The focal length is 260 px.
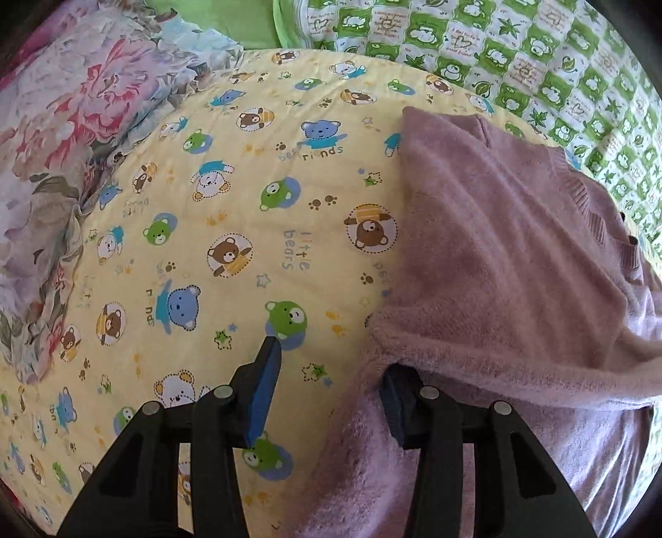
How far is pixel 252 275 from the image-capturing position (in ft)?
0.802

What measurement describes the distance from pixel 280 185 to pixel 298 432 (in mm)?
252

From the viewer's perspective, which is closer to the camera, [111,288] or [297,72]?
[111,288]

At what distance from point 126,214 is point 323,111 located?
12.11 inches

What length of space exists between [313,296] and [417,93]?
0.342 metres

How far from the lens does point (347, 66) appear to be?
32.5 centimetres

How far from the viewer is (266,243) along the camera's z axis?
0.252 meters

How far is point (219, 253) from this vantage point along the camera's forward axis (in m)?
0.252

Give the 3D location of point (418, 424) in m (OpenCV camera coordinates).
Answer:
(0.028, 0.044, 0.064)

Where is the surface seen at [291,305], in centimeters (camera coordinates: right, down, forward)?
(-3.2, 2.5, 23.5)

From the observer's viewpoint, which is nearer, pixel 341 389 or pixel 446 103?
pixel 341 389

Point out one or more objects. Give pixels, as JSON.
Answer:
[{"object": "small mauve knit sweater", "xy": [497, 232]}, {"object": "green-and-white checked quilt", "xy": [517, 54]}]

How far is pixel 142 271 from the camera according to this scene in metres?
0.247

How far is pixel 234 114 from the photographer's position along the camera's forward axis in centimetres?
30.2

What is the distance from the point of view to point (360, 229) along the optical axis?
250 mm

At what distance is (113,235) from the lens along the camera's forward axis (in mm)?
260
